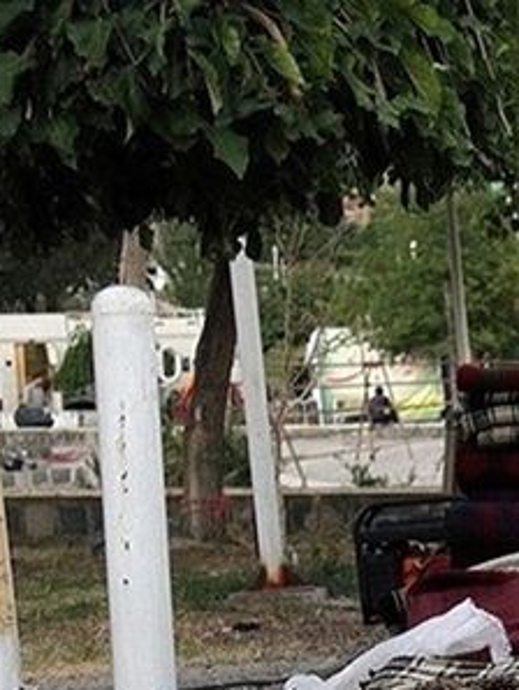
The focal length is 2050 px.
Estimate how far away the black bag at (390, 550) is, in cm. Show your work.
Edges: (395, 498), (395, 626)
Actual size ≈ 36.1 cm
Size in pixels = 626 - 498 = 128 px
Distance = focal length · actual size / size in pixels = 2050 · 36.1 / 128 = 578.2 cm
